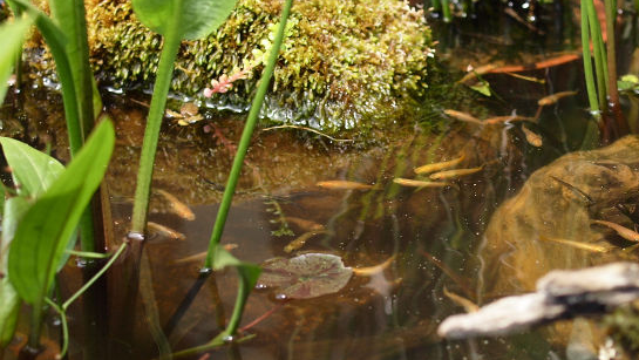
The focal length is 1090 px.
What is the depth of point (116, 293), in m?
0.521
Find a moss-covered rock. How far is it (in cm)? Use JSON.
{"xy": [320, 42], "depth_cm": 68.3}
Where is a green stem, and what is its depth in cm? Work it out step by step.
Location: (154, 130)
Endpoints: (135, 233), (175, 18)
Size in the image = sqrt((175 - 135)^2 + (233 - 18)^2) = 219 px
Real size: about 10.5 cm
Depth = focal length * real size / size in the image = 1090 * 10.5 / 219 = 52.3 cm
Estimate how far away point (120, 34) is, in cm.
69.5
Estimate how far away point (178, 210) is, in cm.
57.8
